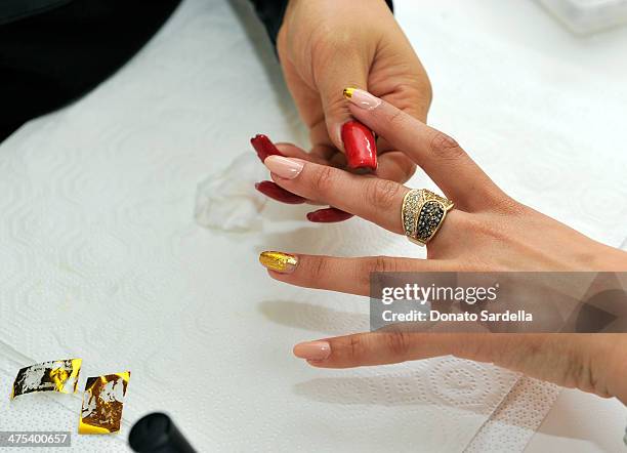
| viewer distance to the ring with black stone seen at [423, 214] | 51.4 centimeters |
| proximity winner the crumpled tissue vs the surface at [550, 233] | the surface at [550, 233] |
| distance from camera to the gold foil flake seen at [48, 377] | 54.3 centimeters |
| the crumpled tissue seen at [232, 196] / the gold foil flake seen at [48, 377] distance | 14.9 centimeters |
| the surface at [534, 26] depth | 71.9 centimeters |
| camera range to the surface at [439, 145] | 53.0 centimeters |
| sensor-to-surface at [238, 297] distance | 57.3 centimeters |
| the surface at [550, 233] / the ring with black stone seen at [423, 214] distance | 6.2 centimeters |
